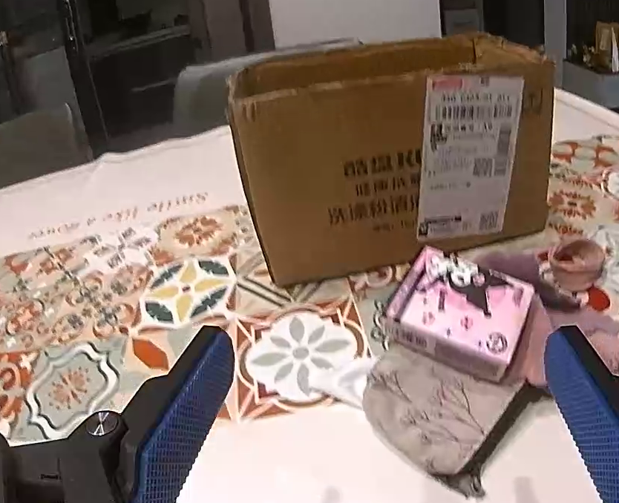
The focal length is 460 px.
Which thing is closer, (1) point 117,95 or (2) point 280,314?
(2) point 280,314

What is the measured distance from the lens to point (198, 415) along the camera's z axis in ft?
0.323

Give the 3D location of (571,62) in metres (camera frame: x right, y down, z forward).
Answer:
(1.454, -1.060, 2.100)

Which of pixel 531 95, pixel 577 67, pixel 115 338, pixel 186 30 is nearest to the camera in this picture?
pixel 531 95

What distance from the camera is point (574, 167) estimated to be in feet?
1.428

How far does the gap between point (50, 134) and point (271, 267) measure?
671 millimetres

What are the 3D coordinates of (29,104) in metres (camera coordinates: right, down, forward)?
(-1.174, -0.549, 1.545)

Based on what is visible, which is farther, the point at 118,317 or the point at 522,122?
the point at 118,317

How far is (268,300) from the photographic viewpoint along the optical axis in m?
0.348

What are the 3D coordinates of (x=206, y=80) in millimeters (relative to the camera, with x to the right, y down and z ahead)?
(-190, -295, 755)

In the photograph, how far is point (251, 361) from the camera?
296mm

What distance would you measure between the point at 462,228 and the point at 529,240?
0.065 m

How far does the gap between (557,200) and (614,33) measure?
2248mm

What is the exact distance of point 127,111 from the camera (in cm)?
323.4

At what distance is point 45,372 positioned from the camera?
0.314m

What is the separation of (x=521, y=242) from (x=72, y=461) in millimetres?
353

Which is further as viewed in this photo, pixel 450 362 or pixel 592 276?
pixel 592 276

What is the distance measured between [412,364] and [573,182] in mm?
305

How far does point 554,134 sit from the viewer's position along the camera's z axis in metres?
0.513

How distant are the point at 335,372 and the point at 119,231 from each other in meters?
0.339

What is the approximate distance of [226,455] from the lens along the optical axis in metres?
0.238

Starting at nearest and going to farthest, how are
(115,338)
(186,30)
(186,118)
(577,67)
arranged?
(115,338) → (186,118) → (577,67) → (186,30)

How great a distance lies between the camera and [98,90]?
3.139 m
